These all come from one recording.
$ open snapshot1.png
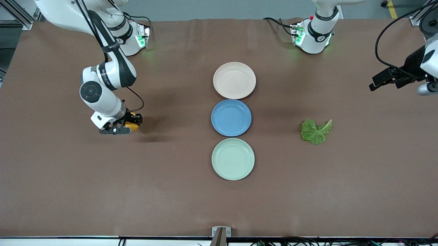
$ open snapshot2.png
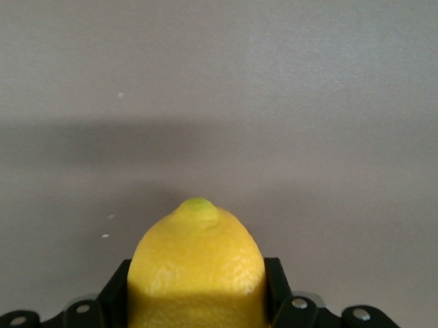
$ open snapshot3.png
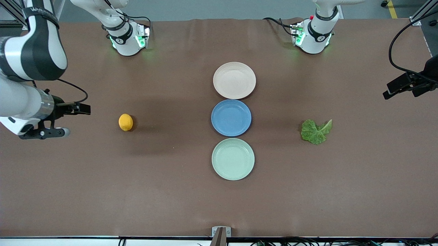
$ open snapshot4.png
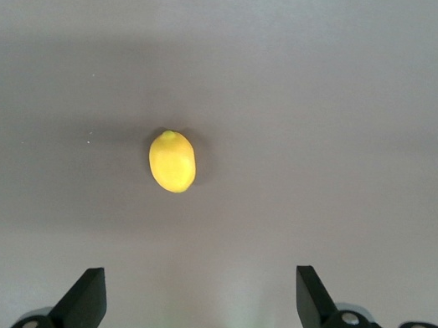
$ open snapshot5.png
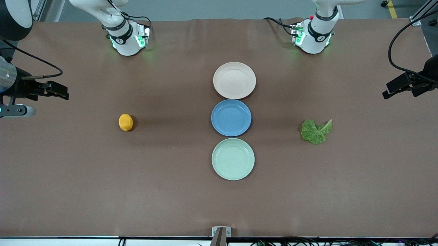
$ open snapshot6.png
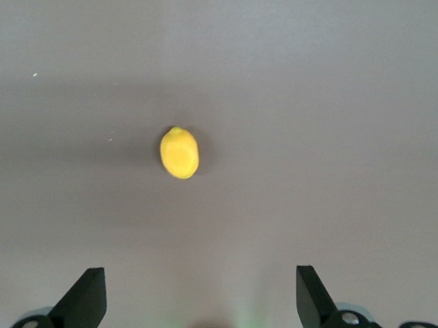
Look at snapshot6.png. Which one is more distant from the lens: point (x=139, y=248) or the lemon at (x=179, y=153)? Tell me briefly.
My answer is point (x=139, y=248).

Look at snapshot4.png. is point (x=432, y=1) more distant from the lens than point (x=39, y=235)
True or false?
False.

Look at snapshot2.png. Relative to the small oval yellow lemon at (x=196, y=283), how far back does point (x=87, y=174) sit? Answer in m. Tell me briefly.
Approximately 0.098 m.

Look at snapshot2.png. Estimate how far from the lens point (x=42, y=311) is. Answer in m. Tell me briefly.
That's 0.235 m.

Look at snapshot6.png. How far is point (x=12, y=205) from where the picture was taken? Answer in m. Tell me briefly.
About 0.612 m.

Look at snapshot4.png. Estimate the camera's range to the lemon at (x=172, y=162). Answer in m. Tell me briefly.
That's 0.429 m.

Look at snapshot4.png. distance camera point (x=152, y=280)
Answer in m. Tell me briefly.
It's roughly 0.580 m from the lens.

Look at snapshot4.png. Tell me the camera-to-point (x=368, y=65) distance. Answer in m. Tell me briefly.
Somewhere near 0.434 m.

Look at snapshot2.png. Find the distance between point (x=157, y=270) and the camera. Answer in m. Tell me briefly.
Depth: 0.121 m.

